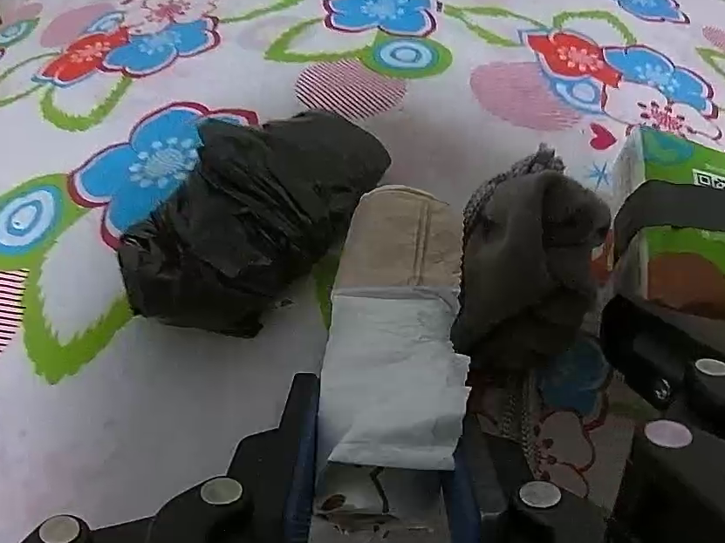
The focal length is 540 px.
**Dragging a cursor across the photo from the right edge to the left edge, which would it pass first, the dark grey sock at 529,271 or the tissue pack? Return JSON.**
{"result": "the tissue pack"}

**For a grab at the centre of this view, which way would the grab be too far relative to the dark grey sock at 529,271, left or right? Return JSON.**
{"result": "left"}

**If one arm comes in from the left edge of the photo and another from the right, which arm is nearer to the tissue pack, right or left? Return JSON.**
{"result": "right"}

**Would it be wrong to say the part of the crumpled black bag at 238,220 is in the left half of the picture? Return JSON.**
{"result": "no"}

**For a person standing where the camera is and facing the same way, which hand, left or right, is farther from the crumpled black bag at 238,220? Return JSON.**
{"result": "right"}

